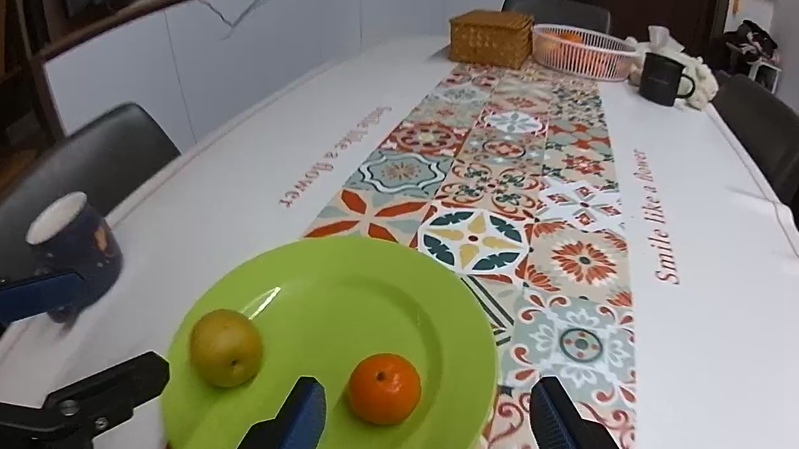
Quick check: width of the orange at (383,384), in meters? about 0.040 m
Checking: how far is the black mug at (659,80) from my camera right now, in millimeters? about 636 mm
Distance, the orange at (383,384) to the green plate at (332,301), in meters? about 0.101 m
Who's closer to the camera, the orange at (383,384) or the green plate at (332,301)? the orange
